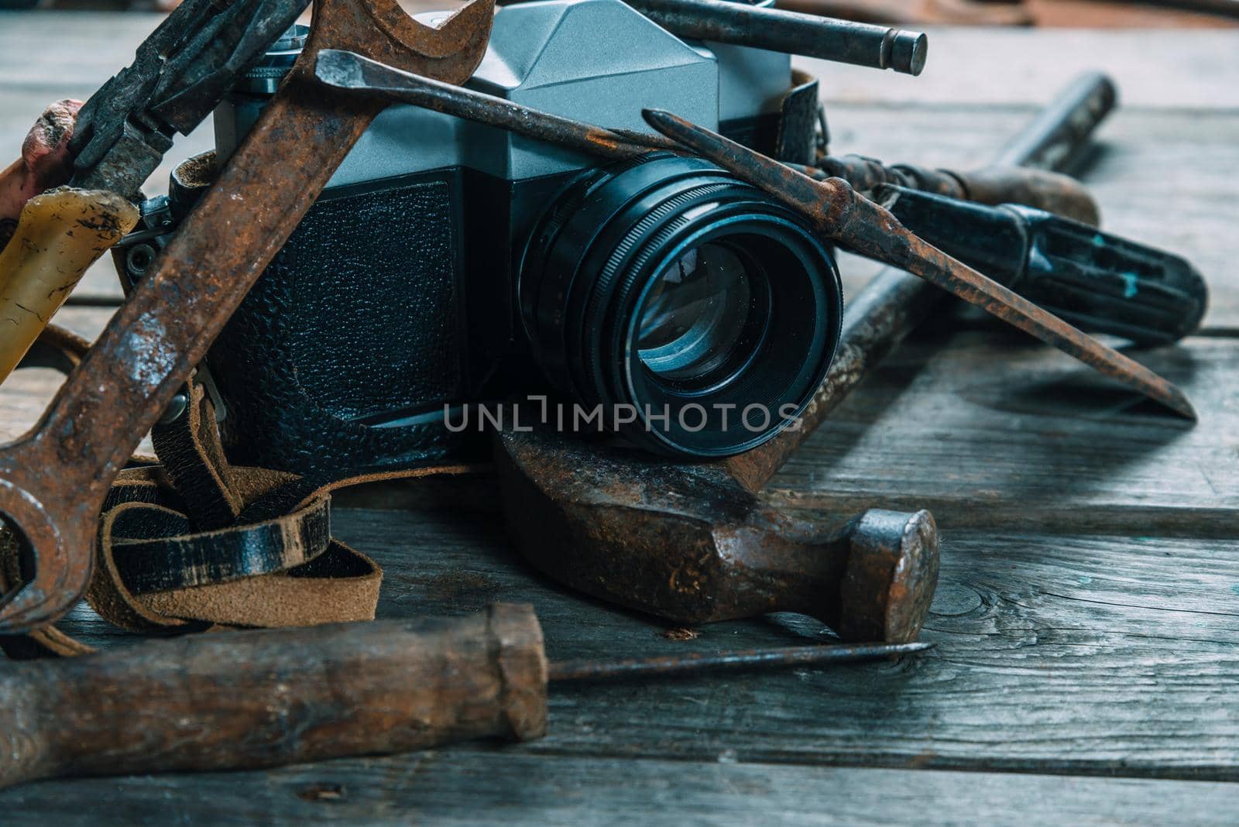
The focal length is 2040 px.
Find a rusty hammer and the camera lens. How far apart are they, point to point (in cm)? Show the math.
Rusty hammer: at (719, 500), depth ≈ 44.9 cm
Camera lens: at (679, 306), depth ≈ 49.3 cm
Difference in the image plane ≈ 4.6 cm
Depth difference = 49.3 - 44.9 = 4.4 cm
Straight-line distance = sqrt(difference in the image plane^2 + depth difference^2) = sqrt(4.6^2 + 4.4^2) = 6.4 cm
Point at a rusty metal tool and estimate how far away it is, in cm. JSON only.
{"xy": [643, 142], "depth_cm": 45.3}
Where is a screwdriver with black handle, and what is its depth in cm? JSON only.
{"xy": [1062, 264], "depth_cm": 53.9}
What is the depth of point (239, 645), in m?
0.397
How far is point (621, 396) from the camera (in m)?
0.446
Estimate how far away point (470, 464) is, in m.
0.501
